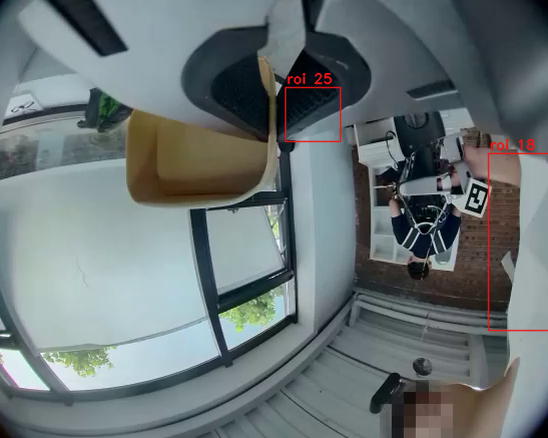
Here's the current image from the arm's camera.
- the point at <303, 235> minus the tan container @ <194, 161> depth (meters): 1.35
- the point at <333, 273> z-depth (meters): 1.69
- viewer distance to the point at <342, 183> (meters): 1.75
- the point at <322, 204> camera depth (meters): 1.45
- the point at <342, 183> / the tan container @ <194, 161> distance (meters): 1.90
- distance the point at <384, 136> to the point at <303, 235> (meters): 1.67
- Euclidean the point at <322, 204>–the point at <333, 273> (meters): 0.85
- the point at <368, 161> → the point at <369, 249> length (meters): 1.29
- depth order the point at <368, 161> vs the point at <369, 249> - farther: point at <369, 249>
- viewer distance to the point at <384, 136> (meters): 1.55
